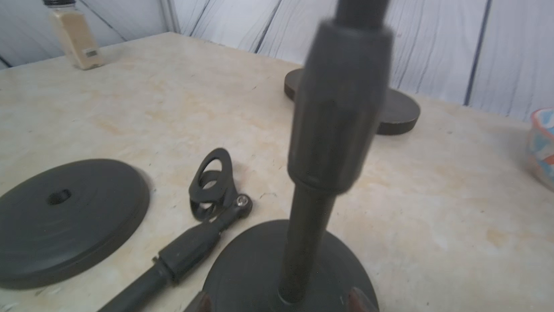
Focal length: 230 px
- State whether the base disc near (x=59, y=222) appears left or right of the gripper.
- The answer is left.
- How far does the hand have to reach forward to get level with the base disc near (x=59, y=222)? Give it in cm. Round it.
- Something like 6 cm.
